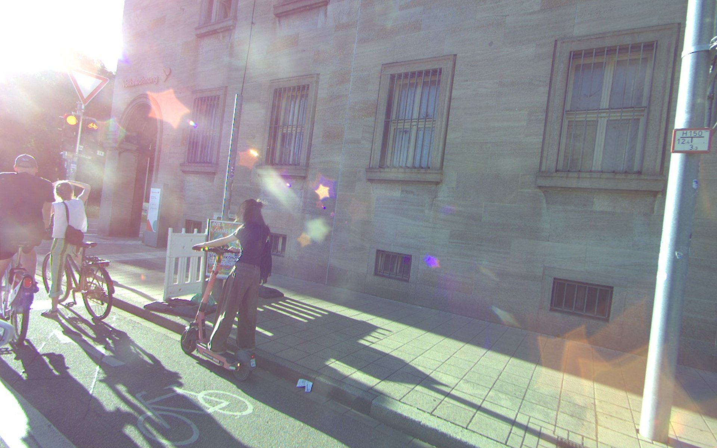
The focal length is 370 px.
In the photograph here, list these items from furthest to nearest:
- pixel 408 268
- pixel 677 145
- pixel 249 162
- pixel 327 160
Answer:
pixel 249 162 → pixel 327 160 → pixel 408 268 → pixel 677 145

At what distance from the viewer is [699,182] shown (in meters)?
3.04

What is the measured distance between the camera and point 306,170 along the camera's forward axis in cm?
878

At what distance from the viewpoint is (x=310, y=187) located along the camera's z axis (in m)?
8.77

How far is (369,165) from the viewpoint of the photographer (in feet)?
26.2

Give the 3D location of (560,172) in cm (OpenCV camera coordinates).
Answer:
(333, -99, 612)

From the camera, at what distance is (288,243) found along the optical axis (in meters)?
9.10

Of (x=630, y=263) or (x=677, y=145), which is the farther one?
(x=630, y=263)

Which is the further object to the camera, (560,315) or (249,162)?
(249,162)

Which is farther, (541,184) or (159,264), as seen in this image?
(159,264)

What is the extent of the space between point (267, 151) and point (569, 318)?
297 inches

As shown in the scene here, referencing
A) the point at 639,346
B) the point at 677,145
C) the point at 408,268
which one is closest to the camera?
the point at 677,145

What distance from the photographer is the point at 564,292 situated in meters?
6.11

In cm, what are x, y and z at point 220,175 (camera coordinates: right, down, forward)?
(-397, -160, 1051)

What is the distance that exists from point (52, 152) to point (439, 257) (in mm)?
42405

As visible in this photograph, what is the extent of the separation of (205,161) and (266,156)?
3.05m

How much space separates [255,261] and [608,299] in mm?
5374

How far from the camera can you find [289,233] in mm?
9061

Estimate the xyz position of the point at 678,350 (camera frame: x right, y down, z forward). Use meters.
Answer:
(2.64, 0.93, 3.06)

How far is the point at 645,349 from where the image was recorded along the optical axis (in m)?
5.37

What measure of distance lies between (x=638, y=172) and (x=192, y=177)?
10933 mm

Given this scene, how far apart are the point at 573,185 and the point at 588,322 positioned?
6.84 feet

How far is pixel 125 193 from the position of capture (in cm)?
1391
